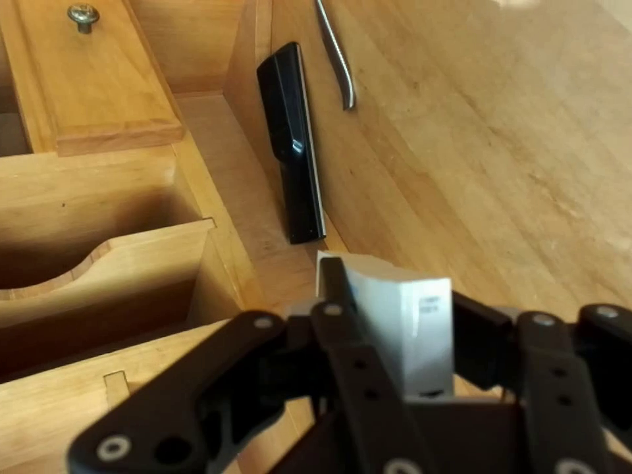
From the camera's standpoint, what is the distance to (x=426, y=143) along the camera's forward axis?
36.2cm

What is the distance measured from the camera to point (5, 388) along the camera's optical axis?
0.218 meters

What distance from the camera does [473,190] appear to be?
1.097 feet

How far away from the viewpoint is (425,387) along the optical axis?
0.120m

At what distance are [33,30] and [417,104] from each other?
11.23 inches

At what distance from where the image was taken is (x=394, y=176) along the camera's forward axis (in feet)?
1.304

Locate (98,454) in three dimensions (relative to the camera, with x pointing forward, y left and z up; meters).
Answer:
(0.077, 0.036, -0.036)

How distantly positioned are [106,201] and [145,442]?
0.963 feet

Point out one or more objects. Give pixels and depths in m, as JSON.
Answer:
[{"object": "utensil", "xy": [338, 60], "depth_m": 0.417}]

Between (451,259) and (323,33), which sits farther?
(323,33)

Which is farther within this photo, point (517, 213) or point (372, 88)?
point (372, 88)

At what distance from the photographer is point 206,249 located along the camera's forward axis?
322 mm

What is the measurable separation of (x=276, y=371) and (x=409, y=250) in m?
0.296

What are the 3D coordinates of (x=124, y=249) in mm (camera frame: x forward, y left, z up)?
(284, 116, -7)

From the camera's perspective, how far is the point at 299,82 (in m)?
0.462

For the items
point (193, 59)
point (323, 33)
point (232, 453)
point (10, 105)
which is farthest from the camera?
point (193, 59)

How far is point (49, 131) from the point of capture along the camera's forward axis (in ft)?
1.020

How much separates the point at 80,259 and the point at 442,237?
28.1 centimetres
